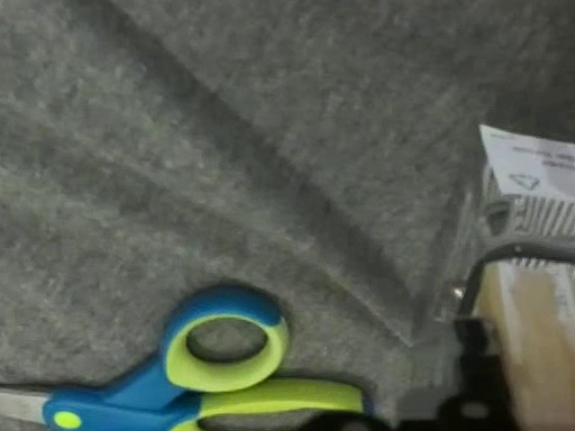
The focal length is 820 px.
### Find the real distance, not the image one, between the point at (184,191) and the wooden block at (548,367). Answer in inches. Return JSON.
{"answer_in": 5.7}

### Give the depth of the wooden block at (548,367) relative to the camera. Answer in inches. Return JSON.
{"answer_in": 6.1}

### Not the pixel distance, the real one: how far is the point at (309,246) from the point at (535,63)? Answer in inches. Return JSON.
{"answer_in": 3.7}

